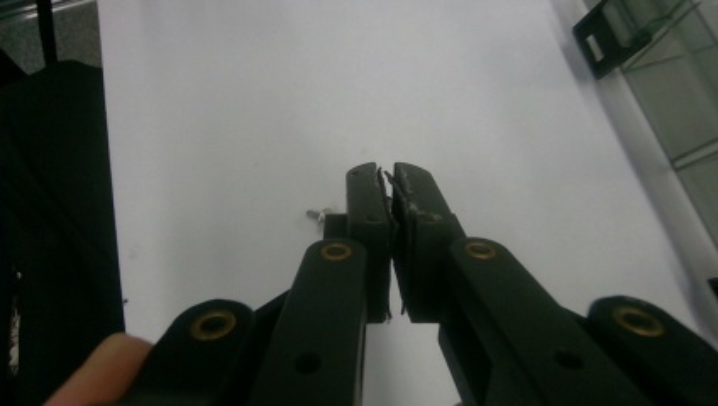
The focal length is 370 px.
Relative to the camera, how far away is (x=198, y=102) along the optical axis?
0.181m

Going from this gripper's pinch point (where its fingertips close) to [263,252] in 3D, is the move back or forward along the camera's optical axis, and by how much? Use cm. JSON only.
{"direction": "forward", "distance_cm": 4.8}

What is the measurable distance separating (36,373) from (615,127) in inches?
13.59

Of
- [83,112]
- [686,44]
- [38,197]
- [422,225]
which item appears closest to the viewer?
[422,225]

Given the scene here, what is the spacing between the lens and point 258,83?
0.180 metres

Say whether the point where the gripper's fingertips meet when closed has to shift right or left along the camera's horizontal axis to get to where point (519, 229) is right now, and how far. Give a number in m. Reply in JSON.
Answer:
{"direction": "right", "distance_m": 0.058}

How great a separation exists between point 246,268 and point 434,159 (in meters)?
0.095

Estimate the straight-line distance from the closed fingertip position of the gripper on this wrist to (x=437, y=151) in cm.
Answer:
6.6

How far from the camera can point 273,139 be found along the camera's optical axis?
0.173 metres

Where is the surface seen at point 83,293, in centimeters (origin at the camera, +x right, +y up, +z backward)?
(-18.9, -6.3, -25.2)

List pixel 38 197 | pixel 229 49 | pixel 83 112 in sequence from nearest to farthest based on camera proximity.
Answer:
1. pixel 229 49
2. pixel 38 197
3. pixel 83 112

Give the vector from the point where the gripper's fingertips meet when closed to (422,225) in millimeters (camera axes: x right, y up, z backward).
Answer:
(5, 2, 32)

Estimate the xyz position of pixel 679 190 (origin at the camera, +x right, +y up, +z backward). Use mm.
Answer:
(134, 5, -152)

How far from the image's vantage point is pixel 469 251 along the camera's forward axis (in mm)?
75

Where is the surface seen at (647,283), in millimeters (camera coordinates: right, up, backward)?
(115, -32, -145)

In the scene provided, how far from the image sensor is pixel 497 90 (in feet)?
0.558

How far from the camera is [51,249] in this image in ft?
0.845

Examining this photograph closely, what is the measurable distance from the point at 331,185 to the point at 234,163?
0.047m

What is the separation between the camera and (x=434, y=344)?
0.477 feet

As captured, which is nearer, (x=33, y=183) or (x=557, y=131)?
(x=557, y=131)

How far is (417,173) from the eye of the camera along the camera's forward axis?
10.4cm

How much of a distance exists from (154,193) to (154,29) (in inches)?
3.59

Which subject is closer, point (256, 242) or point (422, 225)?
point (422, 225)

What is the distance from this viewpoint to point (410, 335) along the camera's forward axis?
14.7cm

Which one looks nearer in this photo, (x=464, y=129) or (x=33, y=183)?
(x=464, y=129)

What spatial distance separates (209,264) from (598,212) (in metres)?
0.167

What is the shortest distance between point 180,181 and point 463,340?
0.148 metres
